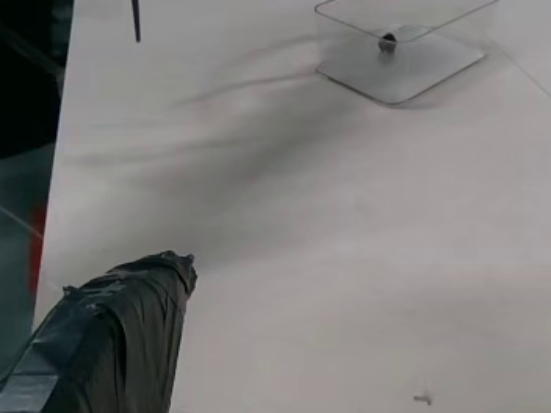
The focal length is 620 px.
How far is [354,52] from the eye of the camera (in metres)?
0.562

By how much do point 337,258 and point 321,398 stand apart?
3.70 inches

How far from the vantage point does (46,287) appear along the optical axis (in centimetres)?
34.9

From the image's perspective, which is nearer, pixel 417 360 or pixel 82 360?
pixel 82 360

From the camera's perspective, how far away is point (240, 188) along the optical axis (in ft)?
1.352

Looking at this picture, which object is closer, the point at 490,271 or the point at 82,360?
the point at 82,360

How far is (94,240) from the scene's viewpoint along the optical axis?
37.8 cm

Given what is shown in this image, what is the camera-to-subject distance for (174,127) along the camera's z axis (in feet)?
1.550

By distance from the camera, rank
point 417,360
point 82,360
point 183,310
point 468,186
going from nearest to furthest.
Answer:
point 82,360 < point 183,310 < point 417,360 < point 468,186

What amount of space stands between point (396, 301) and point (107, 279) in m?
0.265

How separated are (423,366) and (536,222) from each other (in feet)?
0.459

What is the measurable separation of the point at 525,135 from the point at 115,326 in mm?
442

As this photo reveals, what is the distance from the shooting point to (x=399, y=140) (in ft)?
1.488

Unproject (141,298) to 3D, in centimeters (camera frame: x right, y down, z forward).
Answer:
(-1.7, 1.2, 8.2)

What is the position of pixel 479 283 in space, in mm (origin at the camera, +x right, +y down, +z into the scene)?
(115, 44, 339)

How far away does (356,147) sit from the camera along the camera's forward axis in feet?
1.467

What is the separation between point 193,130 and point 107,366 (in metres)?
0.408

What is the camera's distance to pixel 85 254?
37.0 cm

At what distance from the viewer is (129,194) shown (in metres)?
0.411

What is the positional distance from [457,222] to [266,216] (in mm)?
120

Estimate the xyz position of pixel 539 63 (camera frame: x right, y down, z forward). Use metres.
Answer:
(0.241, -0.131, 0.547)

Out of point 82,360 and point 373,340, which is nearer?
point 82,360

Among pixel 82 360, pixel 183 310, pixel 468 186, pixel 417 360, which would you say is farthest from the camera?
pixel 468 186
